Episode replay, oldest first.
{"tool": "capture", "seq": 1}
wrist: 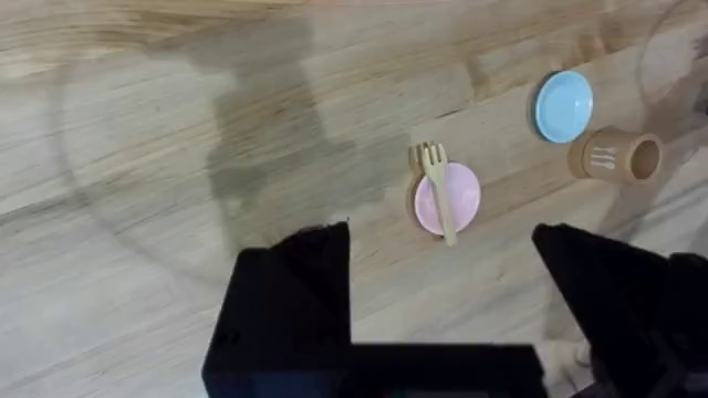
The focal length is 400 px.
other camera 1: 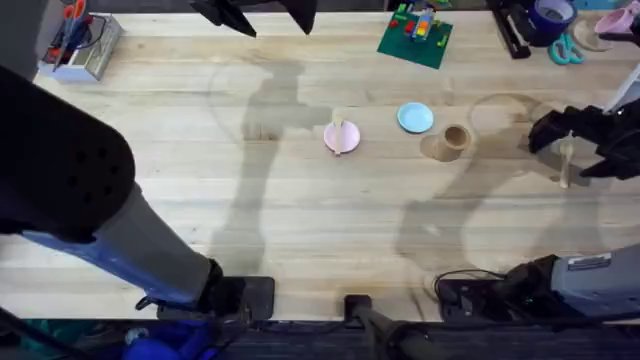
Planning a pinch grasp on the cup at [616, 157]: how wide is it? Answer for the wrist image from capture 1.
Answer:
Approximately 6.4cm.
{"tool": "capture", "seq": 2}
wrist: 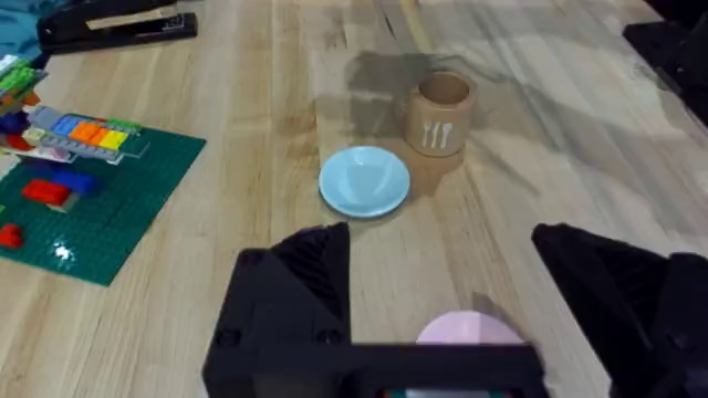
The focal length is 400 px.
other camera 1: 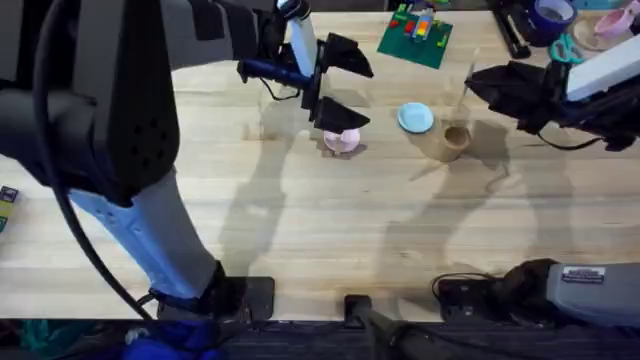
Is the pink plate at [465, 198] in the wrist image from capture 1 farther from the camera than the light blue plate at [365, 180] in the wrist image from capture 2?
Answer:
Yes.
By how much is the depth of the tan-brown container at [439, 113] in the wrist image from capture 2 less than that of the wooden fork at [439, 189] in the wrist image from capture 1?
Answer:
9.0cm.
